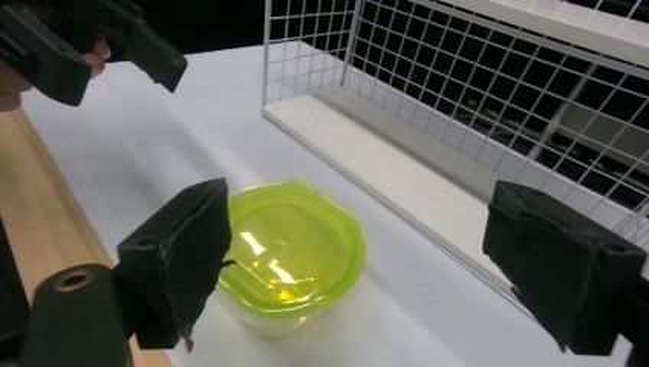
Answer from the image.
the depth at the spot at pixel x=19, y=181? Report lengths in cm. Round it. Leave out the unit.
31

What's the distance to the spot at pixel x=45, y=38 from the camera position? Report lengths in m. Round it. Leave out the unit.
0.15

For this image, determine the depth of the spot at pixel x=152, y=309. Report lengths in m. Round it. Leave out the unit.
0.06

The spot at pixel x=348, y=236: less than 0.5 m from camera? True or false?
True.

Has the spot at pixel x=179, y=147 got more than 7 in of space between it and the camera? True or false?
True.

